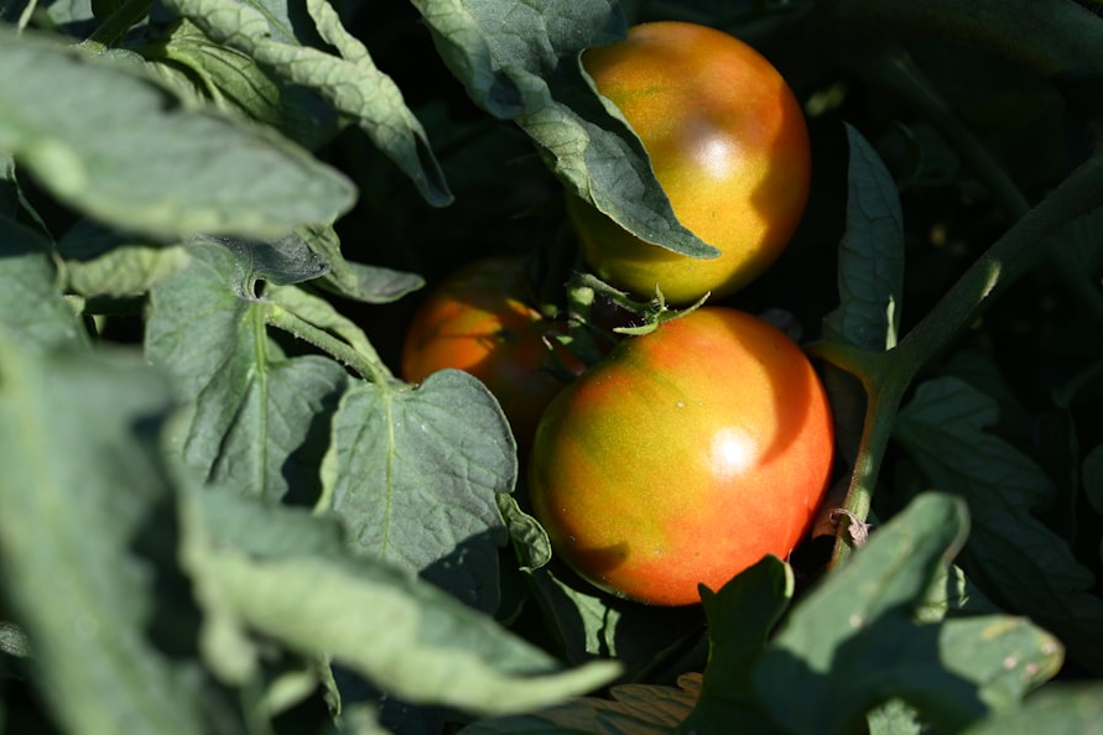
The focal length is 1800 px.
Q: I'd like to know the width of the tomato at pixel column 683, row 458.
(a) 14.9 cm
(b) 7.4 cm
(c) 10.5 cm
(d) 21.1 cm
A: (b) 7.4 cm
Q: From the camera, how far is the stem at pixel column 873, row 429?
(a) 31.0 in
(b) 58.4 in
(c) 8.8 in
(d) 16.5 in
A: (d) 16.5 in
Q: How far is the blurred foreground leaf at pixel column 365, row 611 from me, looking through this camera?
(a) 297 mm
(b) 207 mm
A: (a) 297 mm
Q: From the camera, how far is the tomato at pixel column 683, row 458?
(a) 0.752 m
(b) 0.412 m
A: (b) 0.412 m
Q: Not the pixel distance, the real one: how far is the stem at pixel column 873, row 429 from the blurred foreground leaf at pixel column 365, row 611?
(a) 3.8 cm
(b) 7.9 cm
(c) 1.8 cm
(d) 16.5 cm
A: (d) 16.5 cm
